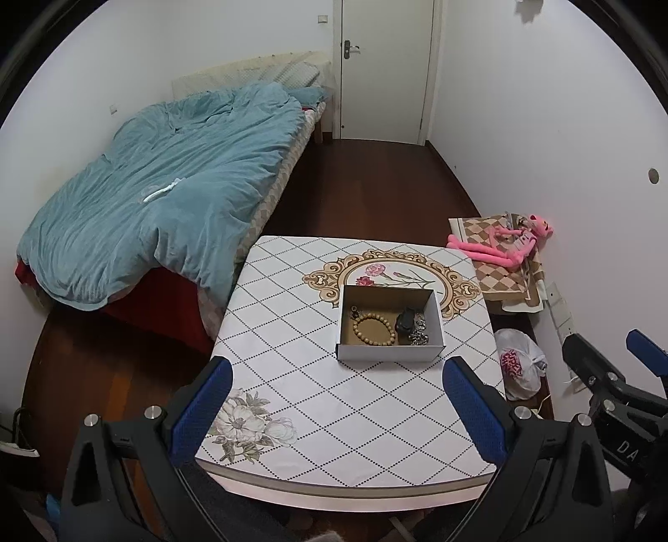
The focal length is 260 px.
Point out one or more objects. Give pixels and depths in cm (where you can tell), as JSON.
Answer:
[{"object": "teal duvet", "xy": [167, 187]}, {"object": "wooden bead bracelet", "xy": [374, 329]}, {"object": "open white cardboard box", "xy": [388, 352], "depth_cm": 40.7}, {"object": "patterned table", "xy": [317, 400], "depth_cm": 40.2}]

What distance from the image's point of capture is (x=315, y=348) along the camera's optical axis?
463 millimetres

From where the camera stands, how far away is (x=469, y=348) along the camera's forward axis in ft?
1.502

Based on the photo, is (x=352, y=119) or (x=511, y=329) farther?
(x=352, y=119)

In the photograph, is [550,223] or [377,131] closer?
[550,223]

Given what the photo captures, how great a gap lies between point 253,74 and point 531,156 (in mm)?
2186

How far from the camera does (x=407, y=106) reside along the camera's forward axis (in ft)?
6.382

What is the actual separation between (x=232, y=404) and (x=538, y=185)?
1.307 meters

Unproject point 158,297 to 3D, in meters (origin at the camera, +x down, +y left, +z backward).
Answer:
(0.038, 0.490, -0.584)

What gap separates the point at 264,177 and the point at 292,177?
3.688 feet

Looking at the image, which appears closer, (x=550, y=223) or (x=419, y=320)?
(x=419, y=320)

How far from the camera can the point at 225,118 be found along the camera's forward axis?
1.250 metres

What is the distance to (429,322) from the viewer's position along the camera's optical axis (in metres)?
0.469

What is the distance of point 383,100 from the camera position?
1925 mm

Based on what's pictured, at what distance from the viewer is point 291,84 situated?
5.501 ft

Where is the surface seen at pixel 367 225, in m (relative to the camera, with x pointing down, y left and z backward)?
(-0.325, -0.176, -1.406)

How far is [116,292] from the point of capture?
44.8 centimetres

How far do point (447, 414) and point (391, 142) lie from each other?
8.388 feet
